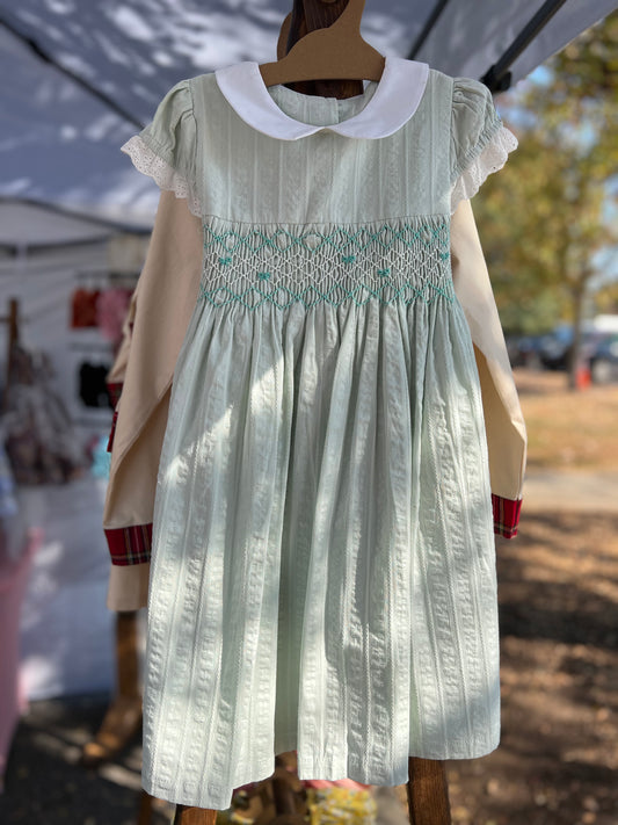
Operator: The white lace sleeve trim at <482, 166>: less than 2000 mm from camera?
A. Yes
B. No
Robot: A
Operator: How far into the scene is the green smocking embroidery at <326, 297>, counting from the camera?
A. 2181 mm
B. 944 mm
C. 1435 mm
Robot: B
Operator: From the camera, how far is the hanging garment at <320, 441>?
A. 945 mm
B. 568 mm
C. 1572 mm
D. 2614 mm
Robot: A
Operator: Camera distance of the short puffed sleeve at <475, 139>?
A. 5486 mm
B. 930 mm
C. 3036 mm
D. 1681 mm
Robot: B
